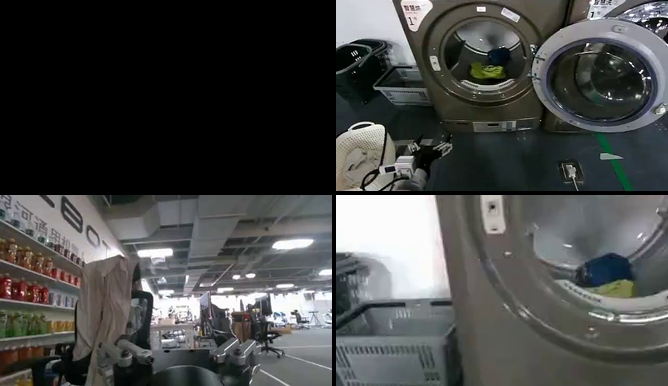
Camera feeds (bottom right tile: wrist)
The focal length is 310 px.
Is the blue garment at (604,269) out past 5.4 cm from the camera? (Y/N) Y
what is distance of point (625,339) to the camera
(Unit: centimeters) approx. 5.9 cm
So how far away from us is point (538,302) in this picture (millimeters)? approx. 59 mm
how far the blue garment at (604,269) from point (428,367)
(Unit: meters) approx. 0.071 m
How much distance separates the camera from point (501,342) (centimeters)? approx. 6.1 cm
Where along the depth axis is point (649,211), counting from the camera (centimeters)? approx. 11.7 cm
